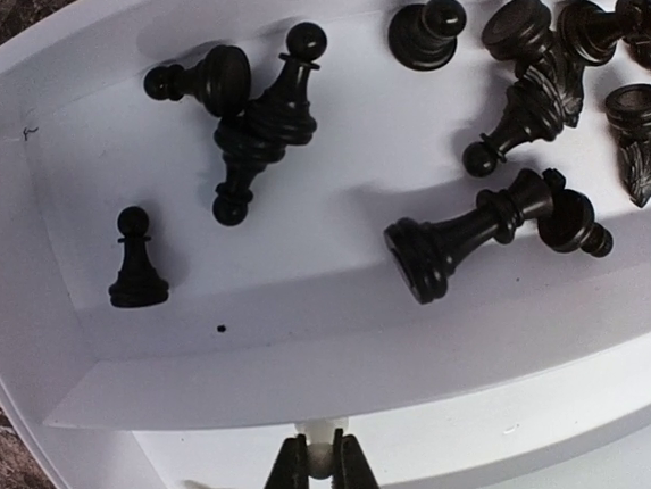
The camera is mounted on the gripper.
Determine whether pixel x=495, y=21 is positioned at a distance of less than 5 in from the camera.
yes
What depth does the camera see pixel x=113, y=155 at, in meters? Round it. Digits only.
0.09
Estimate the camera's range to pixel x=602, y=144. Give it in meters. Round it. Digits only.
0.08
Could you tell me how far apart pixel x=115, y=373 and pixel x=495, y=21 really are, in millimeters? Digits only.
136
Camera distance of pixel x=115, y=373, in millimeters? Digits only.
98
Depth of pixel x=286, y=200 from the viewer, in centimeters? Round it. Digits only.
9
